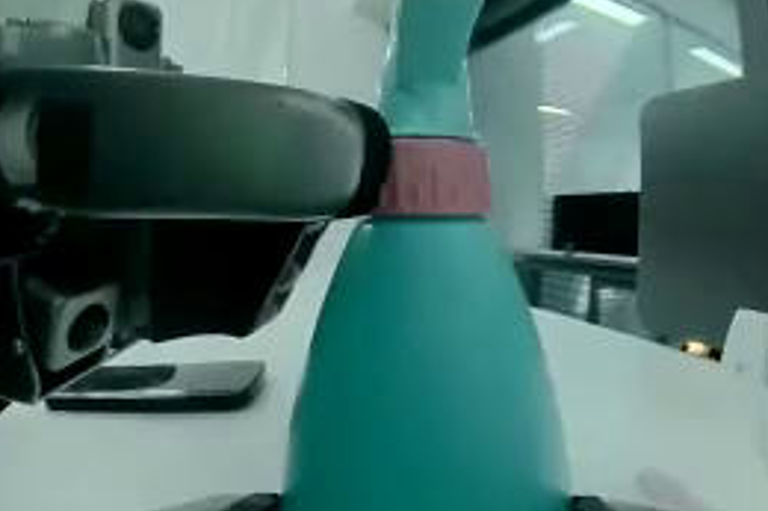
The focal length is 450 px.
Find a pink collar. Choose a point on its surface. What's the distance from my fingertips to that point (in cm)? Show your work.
Where the fingertips would meet: pixel (396, 491), depth ≈ 10.7 cm
Pink collar: pixel (429, 178), depth ≈ 8.1 cm
Forward = object depth − fingertip depth = 8.1 − 10.7 = -2.6 cm
Right of the fingertips ≈ 0.8 cm
Down from the fingertips ≈ -7.2 cm
Distance = √(forward² + right² + down²) = √((-2.6)² + 0.8² + (-7.2)²) = 7.7 cm
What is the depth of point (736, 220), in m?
0.328
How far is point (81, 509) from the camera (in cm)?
16.8
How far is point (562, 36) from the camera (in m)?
1.521
